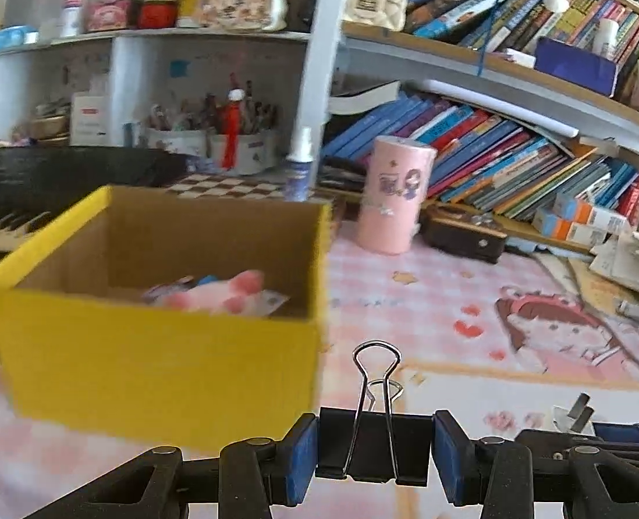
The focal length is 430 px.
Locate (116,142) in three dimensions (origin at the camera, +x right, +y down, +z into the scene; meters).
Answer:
(-0.433, -0.256, 0.828)

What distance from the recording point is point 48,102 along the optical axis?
100.0 centimetres

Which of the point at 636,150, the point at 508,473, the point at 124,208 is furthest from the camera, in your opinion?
the point at 636,150

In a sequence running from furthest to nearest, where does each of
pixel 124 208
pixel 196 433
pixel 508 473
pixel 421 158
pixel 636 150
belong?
pixel 636 150
pixel 421 158
pixel 124 208
pixel 196 433
pixel 508 473

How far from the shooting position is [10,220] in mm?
572

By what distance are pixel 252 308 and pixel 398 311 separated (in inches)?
8.42

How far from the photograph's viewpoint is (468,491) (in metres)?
0.09

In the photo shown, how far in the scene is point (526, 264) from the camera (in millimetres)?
690

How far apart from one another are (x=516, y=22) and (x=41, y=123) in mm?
1062

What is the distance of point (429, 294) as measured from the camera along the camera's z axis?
0.54 meters

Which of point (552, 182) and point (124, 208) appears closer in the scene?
point (124, 208)

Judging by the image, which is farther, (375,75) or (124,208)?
(375,75)

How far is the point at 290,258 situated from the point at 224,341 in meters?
0.21

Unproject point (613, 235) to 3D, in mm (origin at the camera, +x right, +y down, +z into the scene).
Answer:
(584, -67, 729)

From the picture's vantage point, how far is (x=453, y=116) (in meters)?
0.74

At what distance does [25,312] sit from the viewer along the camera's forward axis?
0.757 ft

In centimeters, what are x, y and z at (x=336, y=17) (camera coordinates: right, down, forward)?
(1.4, -38.8, 61.5)

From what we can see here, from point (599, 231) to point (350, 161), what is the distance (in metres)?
0.50

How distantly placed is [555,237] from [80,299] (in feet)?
2.56

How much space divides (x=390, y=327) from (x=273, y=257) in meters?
0.14

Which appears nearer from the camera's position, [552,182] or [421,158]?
[421,158]

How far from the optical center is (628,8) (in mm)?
580

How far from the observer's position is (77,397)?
25.9 centimetres
